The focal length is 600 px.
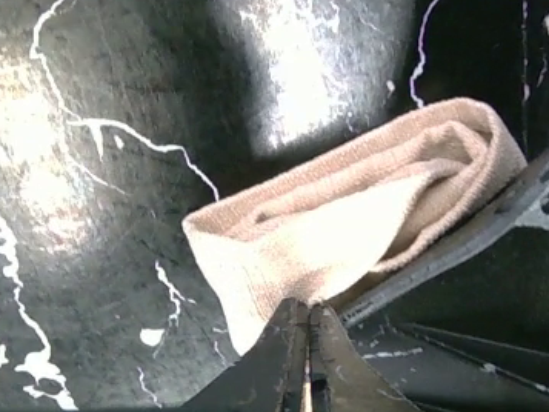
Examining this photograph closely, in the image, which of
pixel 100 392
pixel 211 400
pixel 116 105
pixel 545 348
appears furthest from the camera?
pixel 100 392

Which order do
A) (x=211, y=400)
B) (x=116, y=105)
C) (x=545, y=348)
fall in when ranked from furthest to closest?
(x=116, y=105), (x=545, y=348), (x=211, y=400)

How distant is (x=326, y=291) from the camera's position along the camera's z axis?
0.490ft

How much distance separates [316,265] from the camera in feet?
0.490

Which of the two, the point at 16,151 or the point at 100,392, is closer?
the point at 16,151

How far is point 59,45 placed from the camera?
0.137 meters

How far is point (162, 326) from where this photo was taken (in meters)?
0.167

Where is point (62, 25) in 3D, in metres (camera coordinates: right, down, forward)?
(-0.046, -0.039, 0.136)

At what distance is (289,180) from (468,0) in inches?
2.44

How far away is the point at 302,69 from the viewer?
14.7 centimetres

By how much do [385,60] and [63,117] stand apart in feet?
0.254

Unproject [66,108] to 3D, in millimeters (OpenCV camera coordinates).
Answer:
(-47, -22, 142)

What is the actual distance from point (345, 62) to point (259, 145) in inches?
1.15

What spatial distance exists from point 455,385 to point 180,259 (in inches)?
3.02

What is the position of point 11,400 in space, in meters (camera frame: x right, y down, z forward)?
(-0.073, 0.054, 0.169)

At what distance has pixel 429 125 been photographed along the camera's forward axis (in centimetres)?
14.9

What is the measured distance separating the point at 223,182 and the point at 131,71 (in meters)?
0.034

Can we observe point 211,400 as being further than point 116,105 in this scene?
No

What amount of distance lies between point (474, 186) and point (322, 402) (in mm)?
77

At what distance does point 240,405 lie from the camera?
8.2 centimetres

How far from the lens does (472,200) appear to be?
5.50 inches

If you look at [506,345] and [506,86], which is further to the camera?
[506,86]

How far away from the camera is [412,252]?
13.9cm
